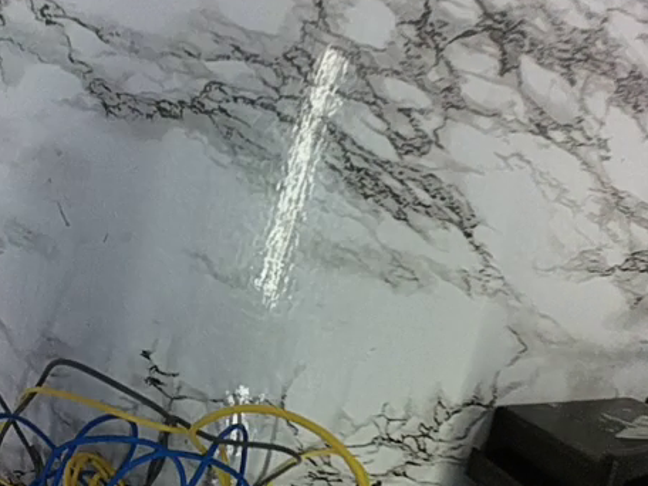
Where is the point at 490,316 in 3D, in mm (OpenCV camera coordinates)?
(70, 31, 192)

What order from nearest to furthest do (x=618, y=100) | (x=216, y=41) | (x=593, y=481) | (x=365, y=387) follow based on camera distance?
(x=593, y=481) < (x=216, y=41) < (x=365, y=387) < (x=618, y=100)

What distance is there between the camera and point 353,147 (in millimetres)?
172

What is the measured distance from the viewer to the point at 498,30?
18.5 cm

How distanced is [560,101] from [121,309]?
7.95 inches

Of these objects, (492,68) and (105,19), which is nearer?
(105,19)

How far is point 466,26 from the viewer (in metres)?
0.18

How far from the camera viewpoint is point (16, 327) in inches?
5.66

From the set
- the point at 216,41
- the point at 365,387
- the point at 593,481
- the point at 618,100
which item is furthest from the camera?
the point at 618,100

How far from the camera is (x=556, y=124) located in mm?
196

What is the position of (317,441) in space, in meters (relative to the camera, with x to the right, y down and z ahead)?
(-0.003, 0.076, 0.175)

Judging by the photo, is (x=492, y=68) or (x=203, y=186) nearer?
(x=203, y=186)

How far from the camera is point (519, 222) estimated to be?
193 millimetres

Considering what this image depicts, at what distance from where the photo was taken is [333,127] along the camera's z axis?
16.9 cm

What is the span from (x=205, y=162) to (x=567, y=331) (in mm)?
177

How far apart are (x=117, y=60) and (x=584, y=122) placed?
0.662ft

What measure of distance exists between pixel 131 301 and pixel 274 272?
5.1 cm

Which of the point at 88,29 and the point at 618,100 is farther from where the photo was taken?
the point at 618,100

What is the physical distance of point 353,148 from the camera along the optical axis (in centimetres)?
17.2

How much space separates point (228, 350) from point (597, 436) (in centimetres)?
14.6

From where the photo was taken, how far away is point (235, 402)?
16.6 centimetres

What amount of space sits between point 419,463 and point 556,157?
0.15 m

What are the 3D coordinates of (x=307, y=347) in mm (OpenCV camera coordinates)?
(-6, 38, 172)
